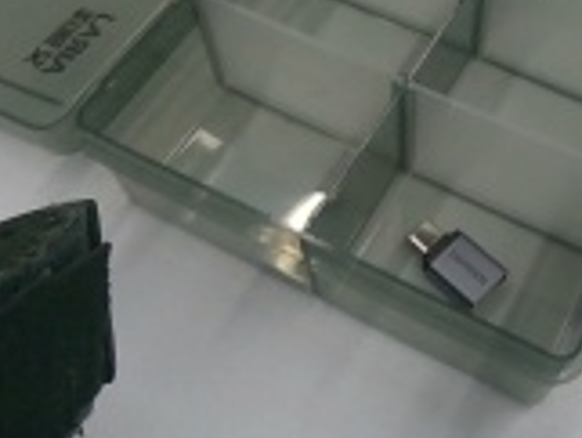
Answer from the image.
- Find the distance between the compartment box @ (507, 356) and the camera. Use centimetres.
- roughly 16.1 centimetres
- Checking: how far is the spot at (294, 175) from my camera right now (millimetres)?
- roughly 232 millimetres
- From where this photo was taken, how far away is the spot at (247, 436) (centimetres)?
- roughly 20.1 centimetres
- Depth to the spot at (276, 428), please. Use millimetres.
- roughly 201 millimetres
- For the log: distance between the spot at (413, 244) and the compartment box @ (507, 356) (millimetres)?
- roughly 59 millimetres
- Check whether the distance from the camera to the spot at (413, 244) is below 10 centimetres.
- no
